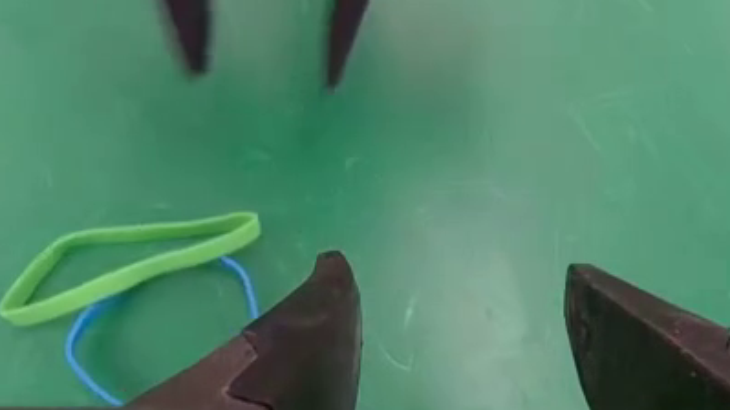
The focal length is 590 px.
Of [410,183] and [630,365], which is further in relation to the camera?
[410,183]

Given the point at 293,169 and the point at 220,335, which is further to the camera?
the point at 293,169

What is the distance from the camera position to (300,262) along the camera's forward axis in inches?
7.99

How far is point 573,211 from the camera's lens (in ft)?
0.693

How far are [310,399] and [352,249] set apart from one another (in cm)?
13.3

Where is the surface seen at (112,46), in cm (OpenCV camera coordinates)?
(-9.8, -6.2, 23.8)

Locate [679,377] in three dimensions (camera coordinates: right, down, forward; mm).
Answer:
(37, 20, 68)

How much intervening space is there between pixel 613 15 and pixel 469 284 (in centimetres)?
14.1

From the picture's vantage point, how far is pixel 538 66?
0.778 feet

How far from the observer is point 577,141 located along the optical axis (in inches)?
8.79

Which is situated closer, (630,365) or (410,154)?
(630,365)

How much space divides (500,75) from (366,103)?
5.6 cm

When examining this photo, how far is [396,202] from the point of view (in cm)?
21.2

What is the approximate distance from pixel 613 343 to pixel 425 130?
14.9cm

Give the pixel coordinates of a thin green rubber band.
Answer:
(127,262)

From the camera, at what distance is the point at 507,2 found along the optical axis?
9.86 inches

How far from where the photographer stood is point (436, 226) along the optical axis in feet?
0.684

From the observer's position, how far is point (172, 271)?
20.1 cm
